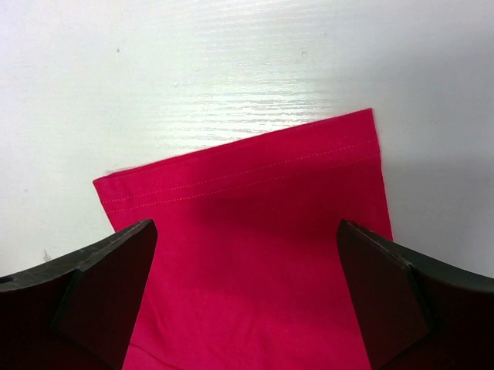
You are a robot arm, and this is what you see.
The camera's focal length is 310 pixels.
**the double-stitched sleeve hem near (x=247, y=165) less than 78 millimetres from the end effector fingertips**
yes

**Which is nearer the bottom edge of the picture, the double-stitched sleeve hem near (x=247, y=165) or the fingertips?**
the fingertips

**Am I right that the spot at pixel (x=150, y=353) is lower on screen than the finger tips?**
yes

